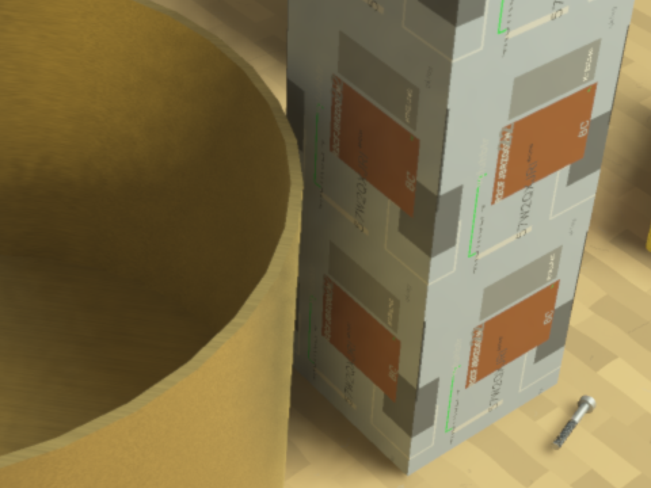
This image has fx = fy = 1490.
distance between the bolt at (x=582, y=410) and pixel (x=124, y=174)	0.164 m
pixel (x=37, y=103) distance from pixel (x=369, y=373)	0.135 m
more remote of pixel (x=86, y=298) and pixel (x=406, y=246)	pixel (x=86, y=298)
direct distance pixel (x=86, y=298)–pixel (x=65, y=128)	0.060 m
front-most of pixel (x=452, y=187), pixel (x=65, y=128)	pixel (x=452, y=187)
the bolt at (x=582, y=410) camera distance	0.468 m
pixel (x=452, y=187)–pixel (x=406, y=246) distance	0.027 m
